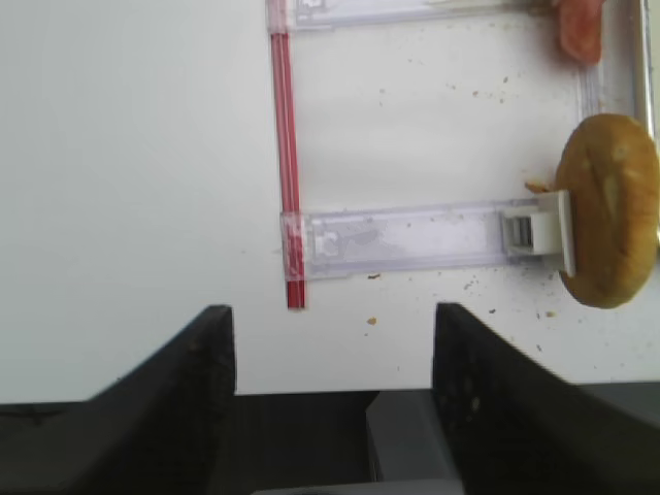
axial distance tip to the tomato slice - 15 cm
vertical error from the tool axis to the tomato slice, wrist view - up: 7 cm
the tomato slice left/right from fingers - right: 12 cm
